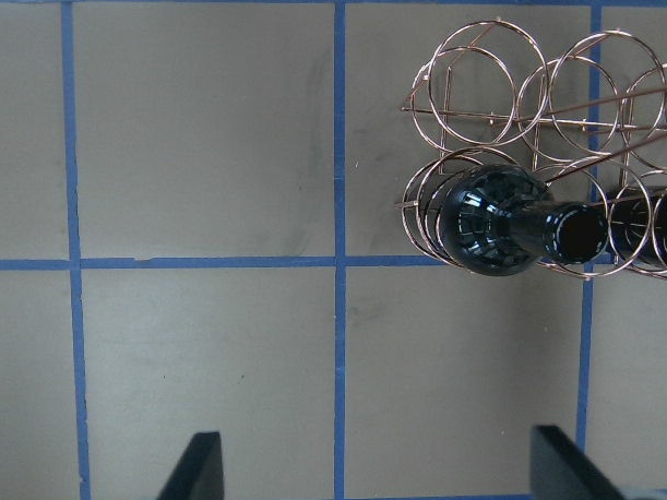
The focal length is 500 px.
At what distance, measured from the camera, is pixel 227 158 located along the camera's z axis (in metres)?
0.463

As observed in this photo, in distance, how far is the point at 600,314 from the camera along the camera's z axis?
0.484 meters

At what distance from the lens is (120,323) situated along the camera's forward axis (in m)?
0.474

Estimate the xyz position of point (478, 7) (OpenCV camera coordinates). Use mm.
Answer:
(132, -222, 458)

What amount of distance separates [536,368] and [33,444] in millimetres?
488

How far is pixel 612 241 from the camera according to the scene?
433 mm

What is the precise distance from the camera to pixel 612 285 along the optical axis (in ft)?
1.581

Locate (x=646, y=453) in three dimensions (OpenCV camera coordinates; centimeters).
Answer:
(31.3, 20.4, 49.8)

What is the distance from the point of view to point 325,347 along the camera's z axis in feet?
1.577

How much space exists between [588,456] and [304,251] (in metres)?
0.348

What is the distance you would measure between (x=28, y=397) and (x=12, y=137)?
0.243 meters

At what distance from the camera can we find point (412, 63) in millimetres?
461

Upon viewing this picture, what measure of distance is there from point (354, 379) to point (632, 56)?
15.77 inches

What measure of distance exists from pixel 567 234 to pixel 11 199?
1.530ft

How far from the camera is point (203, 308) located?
475 mm

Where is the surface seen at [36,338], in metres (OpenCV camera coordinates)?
(-0.277, 0.083, 0.473)

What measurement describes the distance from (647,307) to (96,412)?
53.9cm

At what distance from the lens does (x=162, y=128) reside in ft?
1.508
